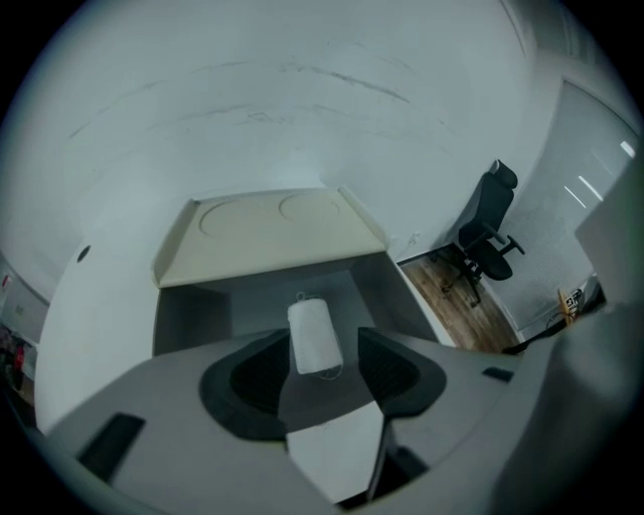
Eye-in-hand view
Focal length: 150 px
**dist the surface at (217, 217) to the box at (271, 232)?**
~73 mm

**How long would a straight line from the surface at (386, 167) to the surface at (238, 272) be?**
~553 mm

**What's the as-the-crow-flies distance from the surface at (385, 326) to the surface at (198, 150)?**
~464 mm

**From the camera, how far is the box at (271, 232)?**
~143 mm

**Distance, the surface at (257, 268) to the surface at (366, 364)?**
~106 mm

